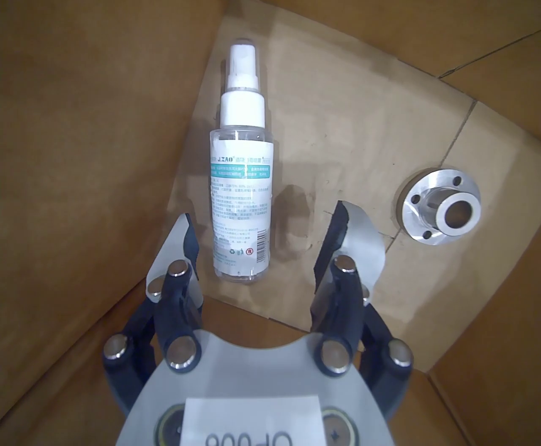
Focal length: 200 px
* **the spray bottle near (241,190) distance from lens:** 11.8 centimetres
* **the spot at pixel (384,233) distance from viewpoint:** 14.9 centimetres
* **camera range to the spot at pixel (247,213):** 12.2 centimetres
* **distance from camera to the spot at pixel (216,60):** 13.1 centimetres
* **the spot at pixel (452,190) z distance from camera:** 12.7 centimetres
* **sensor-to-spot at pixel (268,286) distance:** 17.3 centimetres
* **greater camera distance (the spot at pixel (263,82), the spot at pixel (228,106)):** The spot at pixel (263,82)
